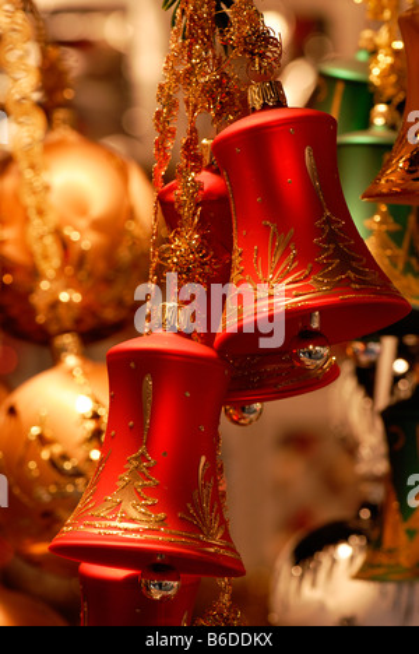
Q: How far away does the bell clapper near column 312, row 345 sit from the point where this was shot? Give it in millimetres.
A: about 686 mm
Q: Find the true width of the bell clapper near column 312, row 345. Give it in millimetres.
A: about 12 mm
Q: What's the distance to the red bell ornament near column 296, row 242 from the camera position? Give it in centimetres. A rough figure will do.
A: about 70 cm
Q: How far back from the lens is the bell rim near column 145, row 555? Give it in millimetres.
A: about 722 mm
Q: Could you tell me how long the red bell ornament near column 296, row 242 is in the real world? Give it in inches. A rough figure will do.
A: about 3 in
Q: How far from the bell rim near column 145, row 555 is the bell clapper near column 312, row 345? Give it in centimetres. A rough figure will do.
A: about 9 cm
